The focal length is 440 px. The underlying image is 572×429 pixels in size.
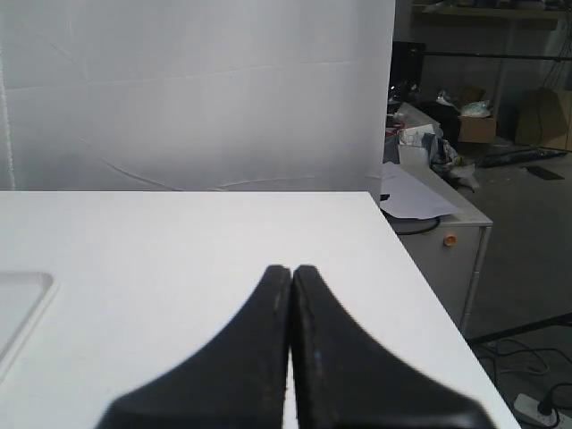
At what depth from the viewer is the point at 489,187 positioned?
2.92 meters

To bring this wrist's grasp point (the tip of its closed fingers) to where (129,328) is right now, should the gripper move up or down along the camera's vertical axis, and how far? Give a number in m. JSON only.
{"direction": "down", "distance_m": 0.090}

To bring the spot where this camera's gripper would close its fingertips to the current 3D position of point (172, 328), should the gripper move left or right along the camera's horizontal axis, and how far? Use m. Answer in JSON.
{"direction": "left", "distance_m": 0.109}

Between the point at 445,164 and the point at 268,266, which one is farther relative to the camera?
the point at 445,164

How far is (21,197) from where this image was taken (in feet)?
2.20

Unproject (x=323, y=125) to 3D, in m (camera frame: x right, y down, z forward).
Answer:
(0.068, -0.129, 0.794)

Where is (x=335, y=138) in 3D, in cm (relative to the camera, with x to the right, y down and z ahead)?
(9.2, -10.8, 80.4)

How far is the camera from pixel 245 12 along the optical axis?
28.12 inches

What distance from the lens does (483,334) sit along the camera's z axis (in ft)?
5.19

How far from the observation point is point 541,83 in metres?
3.67

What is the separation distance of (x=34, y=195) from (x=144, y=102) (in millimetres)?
225

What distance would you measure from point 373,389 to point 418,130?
2.90 meters

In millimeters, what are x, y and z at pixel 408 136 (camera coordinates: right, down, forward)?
(792, -391, 2829)

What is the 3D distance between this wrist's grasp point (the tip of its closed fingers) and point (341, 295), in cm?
37.0

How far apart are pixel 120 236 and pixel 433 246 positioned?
666 millimetres

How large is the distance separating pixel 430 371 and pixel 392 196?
67.4 cm

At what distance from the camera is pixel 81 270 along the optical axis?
0.50 meters

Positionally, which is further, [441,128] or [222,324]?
[441,128]

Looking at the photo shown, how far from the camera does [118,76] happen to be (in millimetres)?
732

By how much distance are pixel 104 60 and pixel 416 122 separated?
2488 millimetres

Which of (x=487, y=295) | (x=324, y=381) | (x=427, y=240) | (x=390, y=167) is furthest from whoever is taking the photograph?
(x=487, y=295)

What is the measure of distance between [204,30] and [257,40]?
0.288 ft

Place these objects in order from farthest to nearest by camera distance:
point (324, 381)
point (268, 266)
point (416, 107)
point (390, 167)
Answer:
1. point (416, 107)
2. point (390, 167)
3. point (268, 266)
4. point (324, 381)

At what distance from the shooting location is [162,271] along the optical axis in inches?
19.94

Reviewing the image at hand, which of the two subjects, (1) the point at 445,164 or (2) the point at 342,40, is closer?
(2) the point at 342,40

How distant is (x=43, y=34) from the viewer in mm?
695

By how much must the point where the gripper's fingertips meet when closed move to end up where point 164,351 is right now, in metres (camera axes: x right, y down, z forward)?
(-0.109, 0.103, 0.272)
